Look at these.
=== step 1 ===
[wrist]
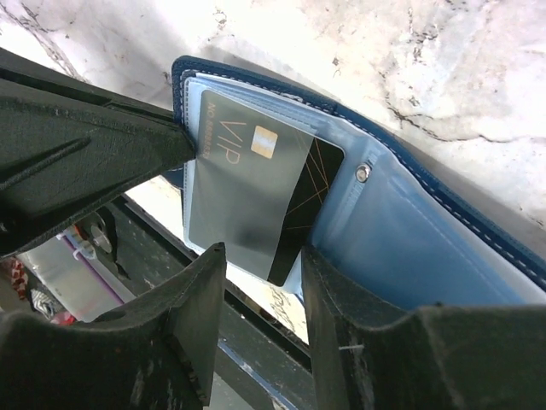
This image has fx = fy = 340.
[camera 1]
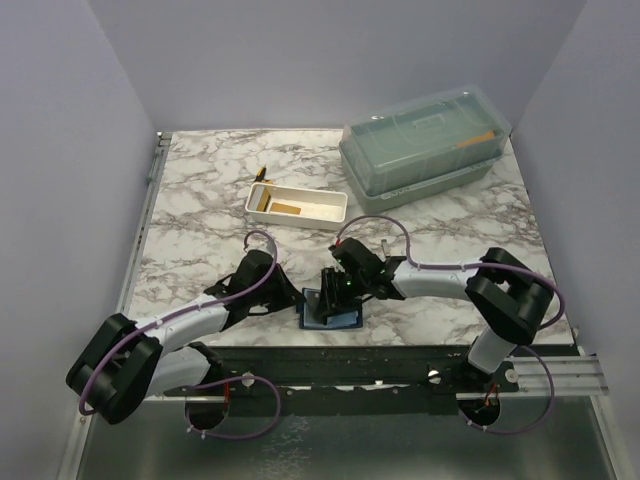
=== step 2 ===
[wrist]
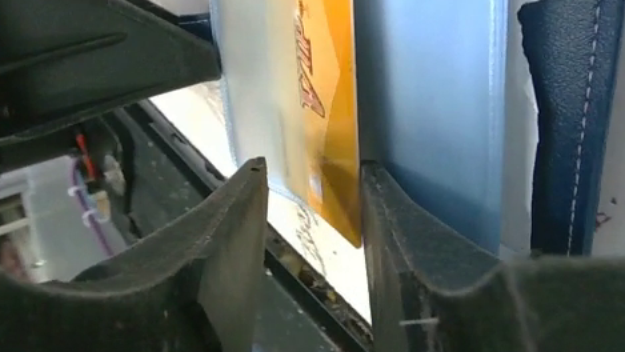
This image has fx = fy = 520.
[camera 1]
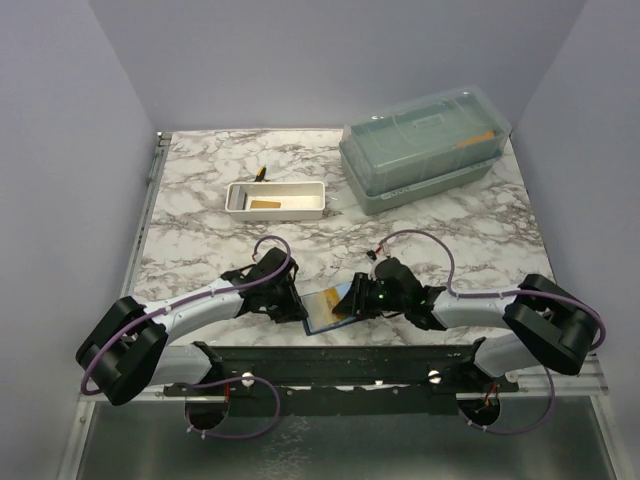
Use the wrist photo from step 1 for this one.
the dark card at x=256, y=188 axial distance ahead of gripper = 1.1 centimetres
